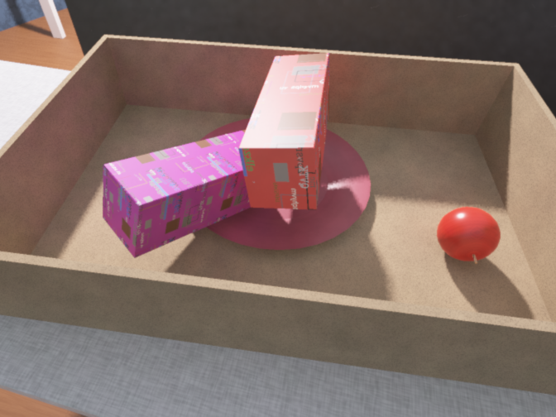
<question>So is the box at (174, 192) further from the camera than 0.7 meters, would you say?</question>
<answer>no</answer>
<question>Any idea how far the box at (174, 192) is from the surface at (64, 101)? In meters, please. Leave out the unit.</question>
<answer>0.243</answer>
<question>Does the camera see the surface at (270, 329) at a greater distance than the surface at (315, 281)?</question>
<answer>no</answer>
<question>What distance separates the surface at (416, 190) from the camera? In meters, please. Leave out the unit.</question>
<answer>0.527</answer>
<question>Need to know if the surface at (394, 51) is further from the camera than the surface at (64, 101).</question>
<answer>yes</answer>
